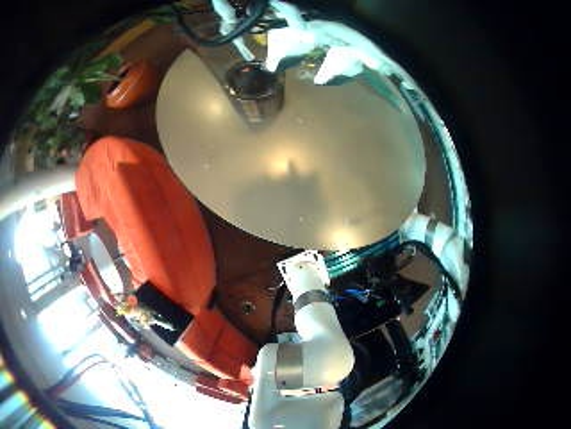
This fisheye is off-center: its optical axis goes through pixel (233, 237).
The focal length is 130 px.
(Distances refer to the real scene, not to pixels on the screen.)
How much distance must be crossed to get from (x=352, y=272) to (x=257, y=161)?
0.454m

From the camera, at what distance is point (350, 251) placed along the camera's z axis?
1.065 ft

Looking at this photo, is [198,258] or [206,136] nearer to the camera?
[206,136]

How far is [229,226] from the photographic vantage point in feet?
3.793

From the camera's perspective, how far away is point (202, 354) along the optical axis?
3.356 feet

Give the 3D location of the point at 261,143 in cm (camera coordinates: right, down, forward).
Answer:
(6.2, -20.5, 25.2)

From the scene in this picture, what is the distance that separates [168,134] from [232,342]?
6.257 feet

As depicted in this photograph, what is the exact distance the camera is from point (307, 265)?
36.7 centimetres

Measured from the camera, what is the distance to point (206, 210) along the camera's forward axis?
1.197m

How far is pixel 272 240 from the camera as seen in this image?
31.8 cm

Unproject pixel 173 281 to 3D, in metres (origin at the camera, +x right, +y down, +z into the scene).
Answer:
(-0.337, 0.251, 0.706)

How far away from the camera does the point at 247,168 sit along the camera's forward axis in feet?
0.916

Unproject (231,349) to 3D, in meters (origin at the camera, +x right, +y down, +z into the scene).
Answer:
(-0.021, 1.323, 1.288)

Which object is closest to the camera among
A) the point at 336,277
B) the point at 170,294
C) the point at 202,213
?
the point at 336,277

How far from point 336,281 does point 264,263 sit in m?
0.810

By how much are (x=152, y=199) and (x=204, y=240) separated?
1.672ft

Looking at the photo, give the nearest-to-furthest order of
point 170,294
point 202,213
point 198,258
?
point 170,294 < point 198,258 < point 202,213

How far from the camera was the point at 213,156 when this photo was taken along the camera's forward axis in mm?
289

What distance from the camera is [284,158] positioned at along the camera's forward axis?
0.249m

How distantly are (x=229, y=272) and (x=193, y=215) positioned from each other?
25.96 inches

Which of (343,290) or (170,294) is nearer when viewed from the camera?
(343,290)

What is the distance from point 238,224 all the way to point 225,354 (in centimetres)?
161.3
